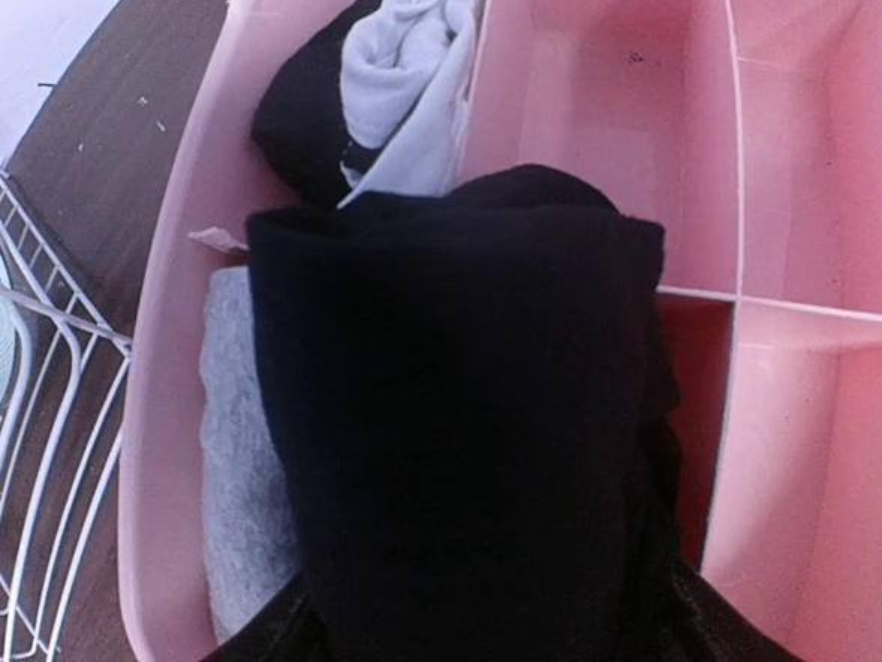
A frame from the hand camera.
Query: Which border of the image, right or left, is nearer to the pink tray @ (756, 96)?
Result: Right.
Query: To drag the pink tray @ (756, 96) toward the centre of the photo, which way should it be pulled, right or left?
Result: Left.
